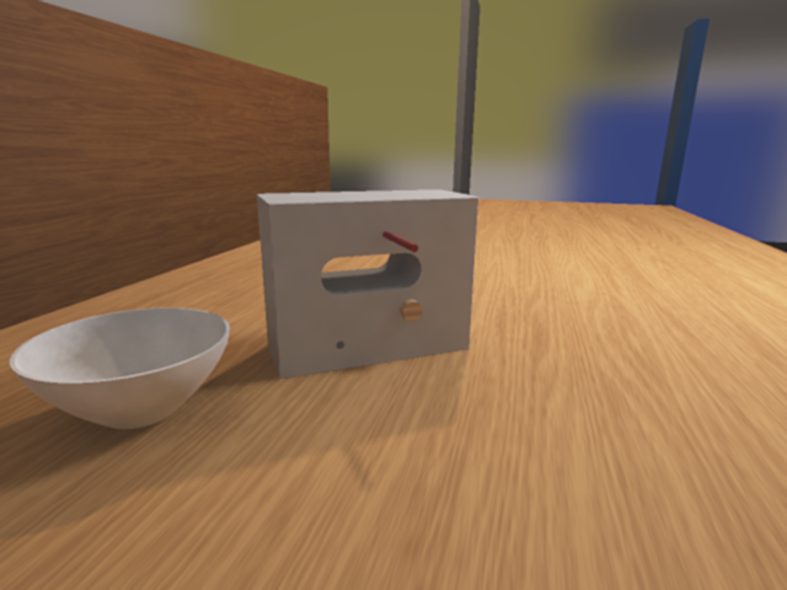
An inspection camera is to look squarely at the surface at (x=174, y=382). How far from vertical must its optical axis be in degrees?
63
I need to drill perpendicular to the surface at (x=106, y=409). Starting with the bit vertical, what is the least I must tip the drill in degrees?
54
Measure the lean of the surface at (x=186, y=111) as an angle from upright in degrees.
0
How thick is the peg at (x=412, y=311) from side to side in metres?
0.014
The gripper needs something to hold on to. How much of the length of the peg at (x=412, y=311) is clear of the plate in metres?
0.007
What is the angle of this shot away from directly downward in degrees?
73
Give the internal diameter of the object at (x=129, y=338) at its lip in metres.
0.100
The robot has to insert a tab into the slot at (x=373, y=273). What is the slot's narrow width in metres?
0.024
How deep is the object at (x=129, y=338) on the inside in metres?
0.041
